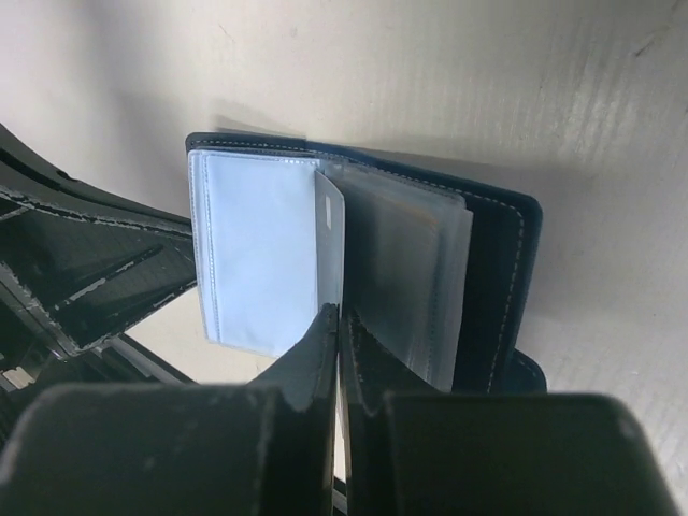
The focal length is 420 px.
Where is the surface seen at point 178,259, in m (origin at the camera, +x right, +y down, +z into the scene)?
(-0.079, 0.003, 0.207)

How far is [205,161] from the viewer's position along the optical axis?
0.19 meters

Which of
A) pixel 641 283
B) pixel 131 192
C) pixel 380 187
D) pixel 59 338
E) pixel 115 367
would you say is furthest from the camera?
pixel 115 367

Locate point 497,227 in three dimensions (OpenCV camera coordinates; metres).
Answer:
(0.046, -0.008, 0.125)

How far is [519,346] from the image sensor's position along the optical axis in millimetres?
144

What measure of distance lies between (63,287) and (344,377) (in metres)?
0.15

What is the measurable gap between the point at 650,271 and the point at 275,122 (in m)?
0.14

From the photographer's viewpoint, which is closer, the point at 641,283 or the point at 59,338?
the point at 641,283

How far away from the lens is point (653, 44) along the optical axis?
99 mm

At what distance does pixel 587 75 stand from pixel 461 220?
0.158 feet

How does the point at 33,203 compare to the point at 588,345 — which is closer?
the point at 588,345

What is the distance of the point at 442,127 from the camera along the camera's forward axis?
0.14 metres

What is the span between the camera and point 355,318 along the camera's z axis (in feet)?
0.41

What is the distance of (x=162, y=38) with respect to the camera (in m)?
0.20

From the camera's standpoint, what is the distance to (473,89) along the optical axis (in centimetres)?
12.8

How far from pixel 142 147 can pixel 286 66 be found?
11.6 cm

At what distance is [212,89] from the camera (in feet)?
0.65

